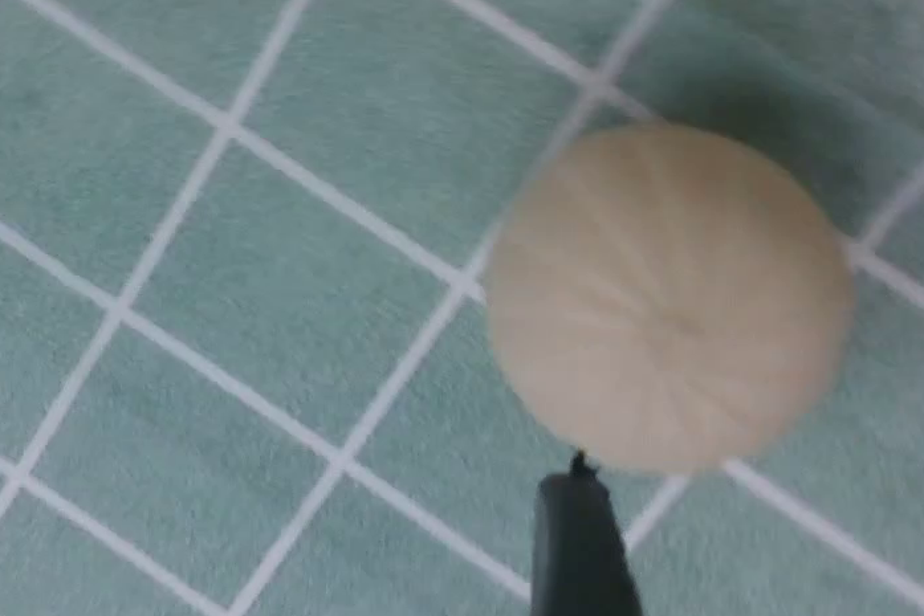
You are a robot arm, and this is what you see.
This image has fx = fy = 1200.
What's the grasp width for the yellow bun at [670, 296]?
a) 8.0 cm
b) 5.0 cm
b
